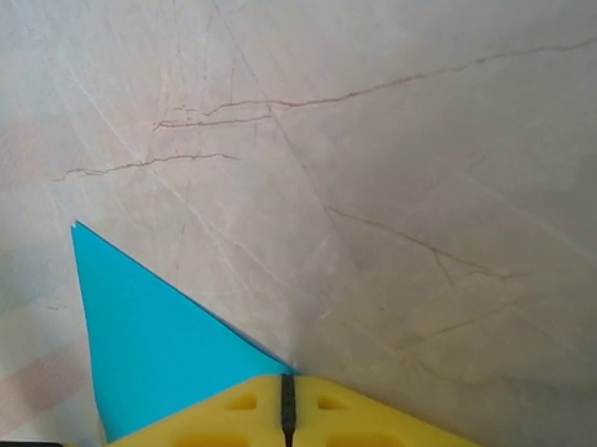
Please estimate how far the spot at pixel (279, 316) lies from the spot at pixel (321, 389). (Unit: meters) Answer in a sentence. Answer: Between the spot at pixel (279, 316) and the spot at pixel (321, 389), the distance is 0.015 meters.
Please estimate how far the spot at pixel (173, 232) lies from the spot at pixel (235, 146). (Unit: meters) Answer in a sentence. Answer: Between the spot at pixel (173, 232) and the spot at pixel (235, 146), the distance is 0.029 meters.
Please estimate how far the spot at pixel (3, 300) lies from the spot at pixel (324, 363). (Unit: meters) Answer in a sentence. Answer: Between the spot at pixel (3, 300) and the spot at pixel (324, 363), the distance is 0.170 meters.
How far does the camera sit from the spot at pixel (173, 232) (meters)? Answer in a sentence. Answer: In this image, the depth of the spot at pixel (173, 232) is roughly 0.104 meters.
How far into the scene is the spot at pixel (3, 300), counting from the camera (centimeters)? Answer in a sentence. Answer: The z-distance from the camera to the spot at pixel (3, 300) is 20.3 centimeters.
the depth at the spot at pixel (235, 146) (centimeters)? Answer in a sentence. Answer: The spot at pixel (235, 146) sits 8.3 centimeters from the camera.
